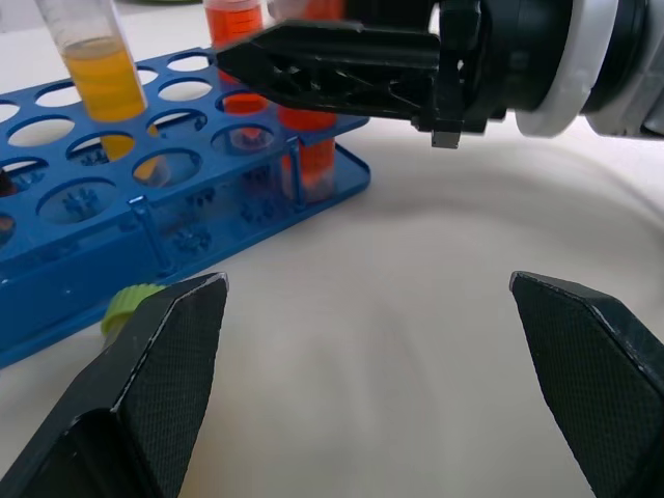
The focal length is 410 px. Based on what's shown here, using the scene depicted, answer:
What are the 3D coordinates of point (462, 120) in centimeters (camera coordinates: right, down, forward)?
(3.9, -3.9, 12.3)

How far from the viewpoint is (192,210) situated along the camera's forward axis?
0.210 metres

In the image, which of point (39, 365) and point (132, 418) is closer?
point (132, 418)

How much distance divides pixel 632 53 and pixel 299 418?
0.159m

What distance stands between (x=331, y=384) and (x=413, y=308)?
47mm

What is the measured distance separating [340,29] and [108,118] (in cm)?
13.2

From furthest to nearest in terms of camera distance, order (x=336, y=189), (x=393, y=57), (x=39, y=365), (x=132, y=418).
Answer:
(x=336, y=189) > (x=39, y=365) > (x=393, y=57) > (x=132, y=418)

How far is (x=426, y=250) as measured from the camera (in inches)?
7.69

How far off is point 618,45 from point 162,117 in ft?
0.627

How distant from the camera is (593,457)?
71 millimetres

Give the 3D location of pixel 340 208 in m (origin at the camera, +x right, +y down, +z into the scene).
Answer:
(0.005, -0.023, 0.220)

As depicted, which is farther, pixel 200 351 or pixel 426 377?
pixel 426 377

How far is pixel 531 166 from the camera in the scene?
0.241 metres

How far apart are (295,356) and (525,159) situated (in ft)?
0.603

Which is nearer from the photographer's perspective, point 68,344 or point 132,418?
point 132,418

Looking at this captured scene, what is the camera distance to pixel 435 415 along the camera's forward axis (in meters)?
0.139

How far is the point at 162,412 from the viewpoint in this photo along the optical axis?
0.065m

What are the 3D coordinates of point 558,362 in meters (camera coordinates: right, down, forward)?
(0.045, 0.022, 0.082)

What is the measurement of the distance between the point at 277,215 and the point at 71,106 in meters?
0.114

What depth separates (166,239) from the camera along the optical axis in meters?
0.195

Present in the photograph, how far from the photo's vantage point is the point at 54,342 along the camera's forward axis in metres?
0.162

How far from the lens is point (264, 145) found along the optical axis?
18.4 centimetres

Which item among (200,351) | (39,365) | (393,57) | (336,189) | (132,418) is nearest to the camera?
(132,418)
